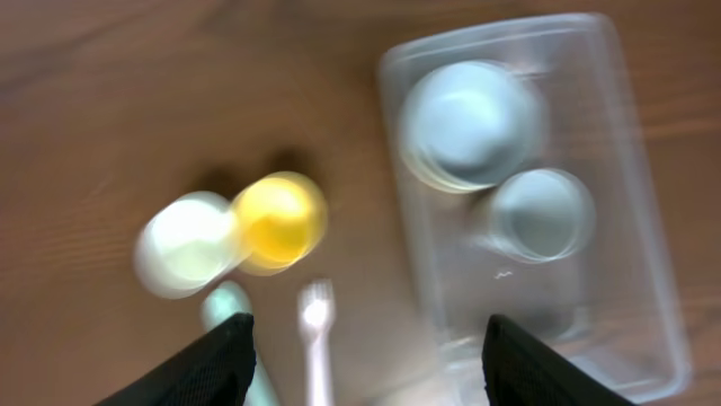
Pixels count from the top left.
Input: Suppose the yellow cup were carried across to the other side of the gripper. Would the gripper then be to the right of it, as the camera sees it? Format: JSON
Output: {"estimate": "no"}
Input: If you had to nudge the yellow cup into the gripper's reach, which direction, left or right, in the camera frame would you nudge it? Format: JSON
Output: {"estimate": "right"}
